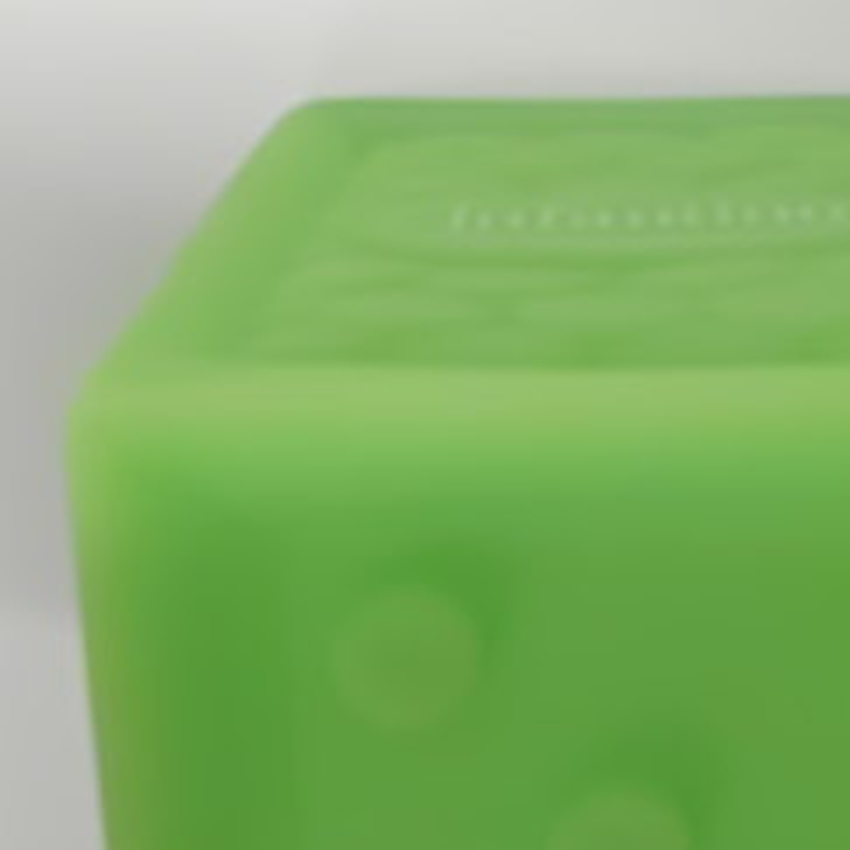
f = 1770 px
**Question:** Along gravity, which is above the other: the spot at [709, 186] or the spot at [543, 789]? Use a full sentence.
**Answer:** Of the spot at [709, 186] and the spot at [543, 789], the spot at [543, 789] is higher.

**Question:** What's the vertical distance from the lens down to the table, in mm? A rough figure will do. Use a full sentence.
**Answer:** The lens's height over the table is 132 millimeters.

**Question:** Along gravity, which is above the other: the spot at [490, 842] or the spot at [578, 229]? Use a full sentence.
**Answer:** Of the spot at [490, 842] and the spot at [578, 229], the spot at [490, 842] is higher.

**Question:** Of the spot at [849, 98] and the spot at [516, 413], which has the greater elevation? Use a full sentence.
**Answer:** The one that's higher is the spot at [516, 413].

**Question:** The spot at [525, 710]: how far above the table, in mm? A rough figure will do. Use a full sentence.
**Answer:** Measured up from the table, the spot at [525, 710] is at 54 millimeters.

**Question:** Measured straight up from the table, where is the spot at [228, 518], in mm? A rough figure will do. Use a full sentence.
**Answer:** The spot at [228, 518] is 54 millimeters above the table.

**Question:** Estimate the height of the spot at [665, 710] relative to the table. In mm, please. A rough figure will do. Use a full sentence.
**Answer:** Relative to the table, the height of the spot at [665, 710] is 53 millimeters.

